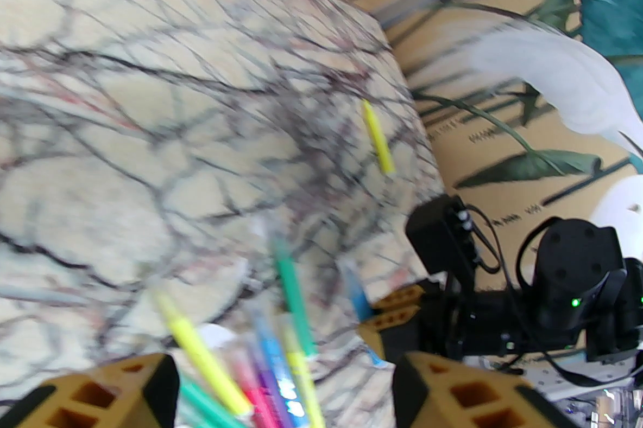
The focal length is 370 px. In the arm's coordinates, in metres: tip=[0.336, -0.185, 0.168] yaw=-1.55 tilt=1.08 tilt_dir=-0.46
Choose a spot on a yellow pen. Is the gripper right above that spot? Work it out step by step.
Yellow pen: at (182, 329)
Spot straight below the gripper: (107, 342)
Offset right in the picture ≈ 0.051 m
Offset up in the picture ≈ 0.015 m
Picture right, in the arm's axes = (cos(yaw), sin(yaw)) = (cos(-1.55), sin(-1.55)) = (0.021, -1.000)
Picture up, in the arm's axes = (-sin(yaw), cos(yaw)) = (1.000, 0.021)
Move = offset right × picture right + offset up × picture up = 0.051 × (0.021, -1.000) + 0.015 × (1.000, 0.021) = (0.016, -0.051) m
Target = tip + move = (0.336, -0.185) + (0.016, -0.051) = (0.352, -0.236) m
Distance to move = √(0.016² + (-0.051)²) = 0.053 m
Lined up (within 0.02 m)? 0.053 ≥ 0.02, so no
